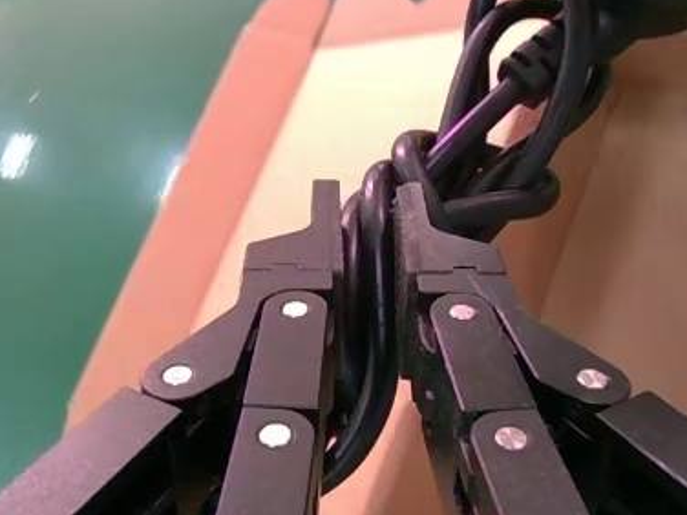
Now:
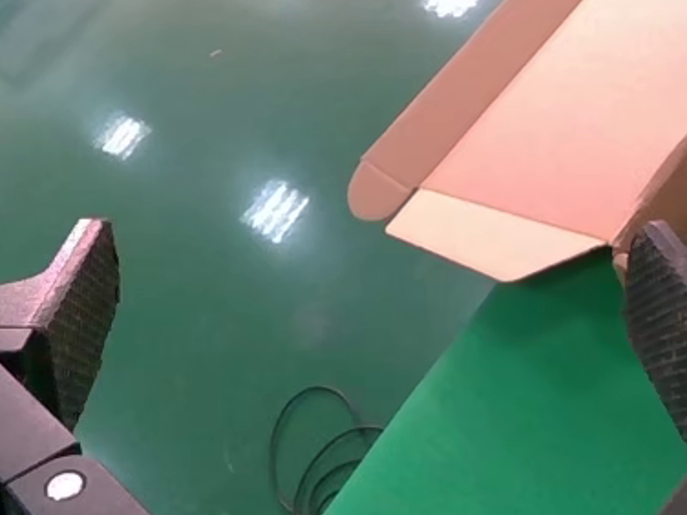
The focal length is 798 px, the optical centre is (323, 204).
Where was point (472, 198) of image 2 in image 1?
hidden
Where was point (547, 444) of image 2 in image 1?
out of view
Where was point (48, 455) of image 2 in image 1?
on the gripper
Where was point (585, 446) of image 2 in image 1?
out of view
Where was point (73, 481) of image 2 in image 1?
on the gripper
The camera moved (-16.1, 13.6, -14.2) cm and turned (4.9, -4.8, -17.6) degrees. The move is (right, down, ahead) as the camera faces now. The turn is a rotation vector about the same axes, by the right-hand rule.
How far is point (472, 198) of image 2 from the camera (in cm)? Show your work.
In image 1: hidden, so can't triangulate
Depth: about 50.1 cm
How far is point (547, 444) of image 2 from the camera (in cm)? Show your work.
In image 1: out of view, so can't triangulate
Depth: about 40.1 cm
